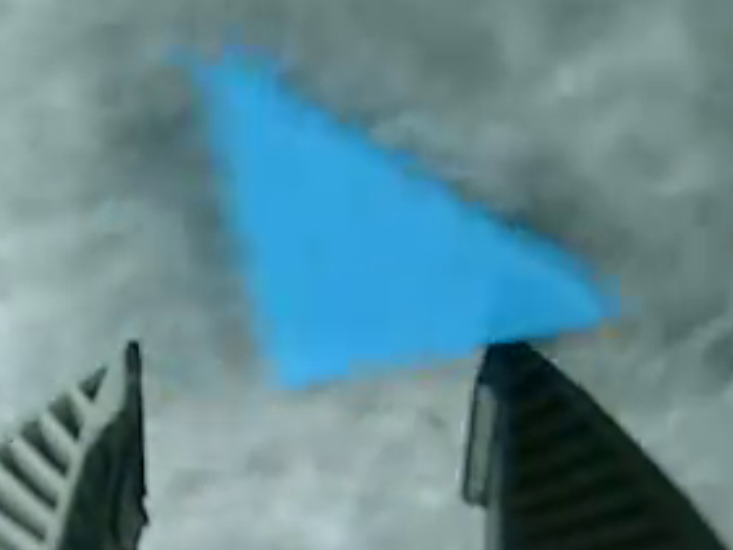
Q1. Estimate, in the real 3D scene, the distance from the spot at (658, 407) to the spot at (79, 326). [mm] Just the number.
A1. 64

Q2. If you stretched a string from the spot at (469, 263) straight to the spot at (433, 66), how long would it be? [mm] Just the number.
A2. 21

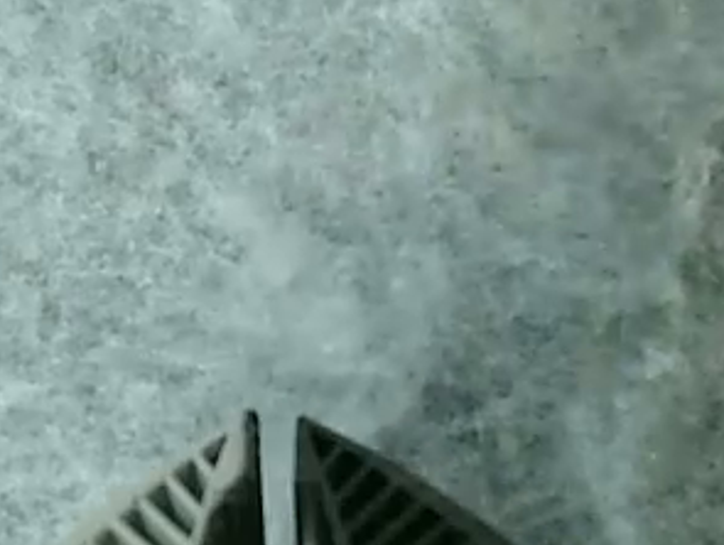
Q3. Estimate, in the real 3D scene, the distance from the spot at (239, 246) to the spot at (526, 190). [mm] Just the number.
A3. 39

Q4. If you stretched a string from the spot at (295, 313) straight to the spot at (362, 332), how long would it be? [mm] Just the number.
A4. 9

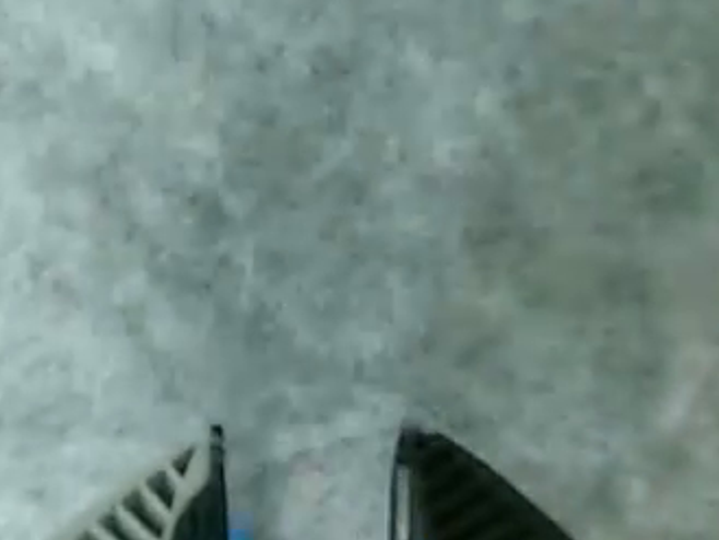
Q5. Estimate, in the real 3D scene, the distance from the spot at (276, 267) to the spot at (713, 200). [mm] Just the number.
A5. 52

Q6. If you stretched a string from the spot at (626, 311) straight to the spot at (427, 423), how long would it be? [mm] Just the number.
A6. 28

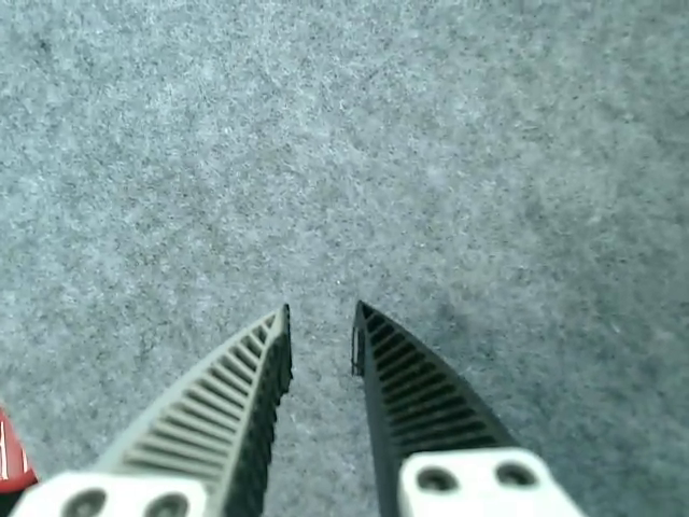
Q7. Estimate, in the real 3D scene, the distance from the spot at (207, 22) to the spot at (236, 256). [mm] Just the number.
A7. 88

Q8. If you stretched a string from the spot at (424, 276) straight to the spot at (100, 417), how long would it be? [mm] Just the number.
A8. 125

